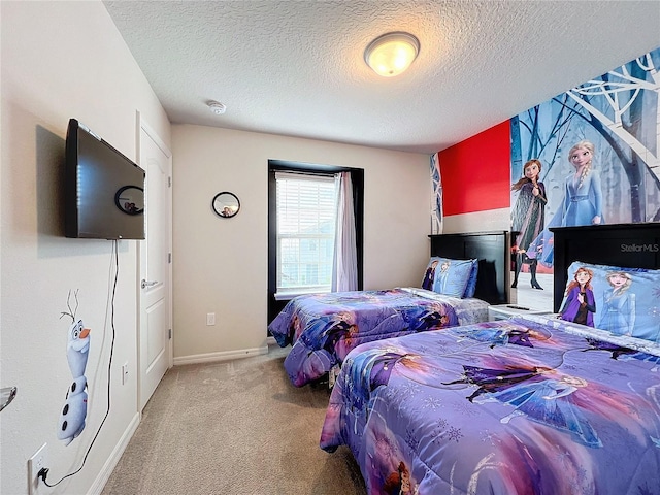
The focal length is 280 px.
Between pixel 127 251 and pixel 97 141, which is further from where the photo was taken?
pixel 127 251

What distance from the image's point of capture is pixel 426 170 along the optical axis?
400 centimetres

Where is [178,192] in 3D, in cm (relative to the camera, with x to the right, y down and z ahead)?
(-158, -58, 293)

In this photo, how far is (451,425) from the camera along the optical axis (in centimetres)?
89

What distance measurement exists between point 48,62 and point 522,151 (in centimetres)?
340

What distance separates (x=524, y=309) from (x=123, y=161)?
3.26 m

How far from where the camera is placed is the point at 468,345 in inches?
60.4

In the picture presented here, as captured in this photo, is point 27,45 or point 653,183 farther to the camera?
point 653,183

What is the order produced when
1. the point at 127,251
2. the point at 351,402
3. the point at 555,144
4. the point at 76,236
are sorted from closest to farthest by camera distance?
the point at 76,236
the point at 351,402
the point at 127,251
the point at 555,144

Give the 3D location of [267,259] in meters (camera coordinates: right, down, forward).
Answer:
(-0.73, 0.14, 3.29)

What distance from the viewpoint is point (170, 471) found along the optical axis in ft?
5.05

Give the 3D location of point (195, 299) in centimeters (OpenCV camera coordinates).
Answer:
(-143, 55, 299)

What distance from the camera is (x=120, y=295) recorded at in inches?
67.4

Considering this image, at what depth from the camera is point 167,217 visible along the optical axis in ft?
9.19

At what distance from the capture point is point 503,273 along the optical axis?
2902 millimetres

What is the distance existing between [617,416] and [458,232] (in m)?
2.87

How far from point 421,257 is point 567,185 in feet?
6.26

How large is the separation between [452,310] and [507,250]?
927 millimetres

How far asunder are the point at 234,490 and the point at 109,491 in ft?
2.09

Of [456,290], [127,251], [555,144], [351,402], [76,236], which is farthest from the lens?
[456,290]

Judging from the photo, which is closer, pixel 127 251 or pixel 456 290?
pixel 127 251

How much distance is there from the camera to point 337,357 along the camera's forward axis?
7.23ft

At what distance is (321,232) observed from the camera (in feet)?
12.5
